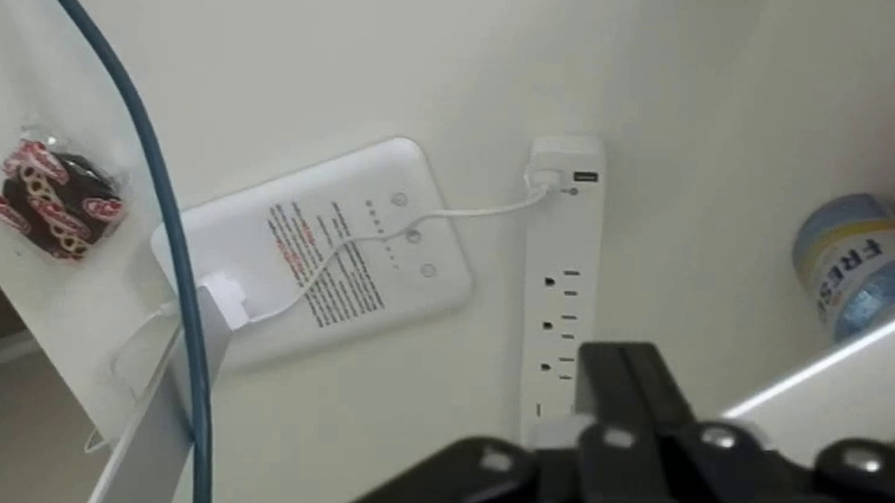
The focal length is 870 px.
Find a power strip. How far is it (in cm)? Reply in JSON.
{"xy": [564, 226], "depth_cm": 48.6}
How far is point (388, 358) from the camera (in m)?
0.575
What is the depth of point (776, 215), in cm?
49.8
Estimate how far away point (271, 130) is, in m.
0.511
